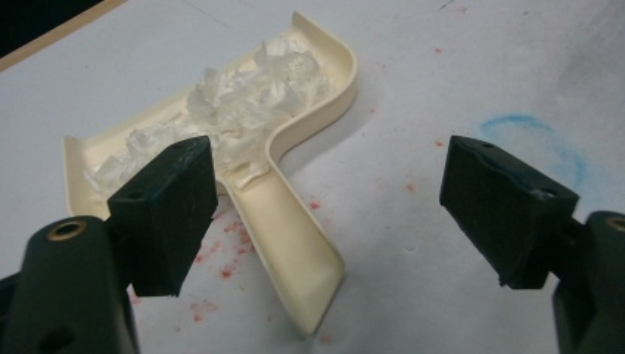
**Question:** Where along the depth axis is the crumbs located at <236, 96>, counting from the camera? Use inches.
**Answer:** About 6.6 inches from the camera.

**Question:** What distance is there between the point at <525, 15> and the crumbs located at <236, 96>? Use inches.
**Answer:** It's about 7.2 inches.

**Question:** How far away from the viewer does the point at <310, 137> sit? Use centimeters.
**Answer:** I'd say 17.9 centimeters.

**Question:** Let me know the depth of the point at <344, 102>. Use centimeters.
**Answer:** The point at <344, 102> sits about 17.3 centimeters away.

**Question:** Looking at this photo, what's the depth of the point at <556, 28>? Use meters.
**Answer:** Its depth is about 0.184 meters.

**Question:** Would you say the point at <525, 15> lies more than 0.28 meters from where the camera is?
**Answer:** nope

